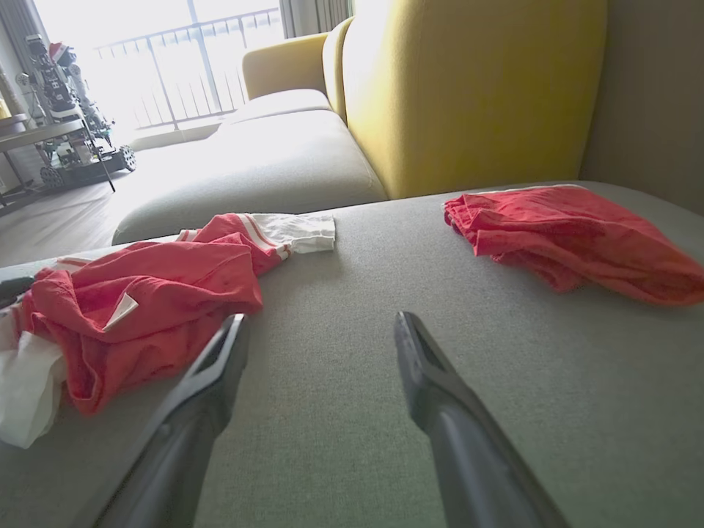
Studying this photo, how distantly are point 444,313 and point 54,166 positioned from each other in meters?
3.30

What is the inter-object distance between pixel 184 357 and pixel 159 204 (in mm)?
573

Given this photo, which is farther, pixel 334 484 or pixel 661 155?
pixel 661 155

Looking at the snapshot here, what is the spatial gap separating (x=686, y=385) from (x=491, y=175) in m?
0.46

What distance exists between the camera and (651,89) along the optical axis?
49.9 cm

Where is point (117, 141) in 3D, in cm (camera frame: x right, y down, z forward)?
(-189.7, -100.0, 279.5)

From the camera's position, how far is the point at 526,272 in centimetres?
32.2

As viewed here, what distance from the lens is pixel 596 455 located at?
195 mm

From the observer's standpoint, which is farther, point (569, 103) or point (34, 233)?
point (34, 233)

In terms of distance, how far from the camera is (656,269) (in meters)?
0.27

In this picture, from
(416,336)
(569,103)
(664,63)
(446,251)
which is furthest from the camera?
(569,103)

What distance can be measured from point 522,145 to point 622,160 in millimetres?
137

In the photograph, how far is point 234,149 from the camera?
3.367 feet

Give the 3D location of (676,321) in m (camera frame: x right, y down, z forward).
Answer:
(0.220, 0.039, 0.264)

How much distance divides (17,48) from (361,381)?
13.851 ft

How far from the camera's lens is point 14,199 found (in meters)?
2.42

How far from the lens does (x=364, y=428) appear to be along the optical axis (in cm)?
21.5

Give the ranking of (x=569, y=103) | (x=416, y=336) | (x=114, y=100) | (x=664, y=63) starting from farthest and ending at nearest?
1. (x=114, y=100)
2. (x=569, y=103)
3. (x=664, y=63)
4. (x=416, y=336)

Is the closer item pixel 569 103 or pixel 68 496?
pixel 68 496

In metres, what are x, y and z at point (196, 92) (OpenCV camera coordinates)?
(-1.498, -1.673, 3.425)

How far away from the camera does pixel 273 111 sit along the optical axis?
176.6 centimetres

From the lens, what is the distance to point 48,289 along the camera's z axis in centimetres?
22.7

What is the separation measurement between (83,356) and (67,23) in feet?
13.72
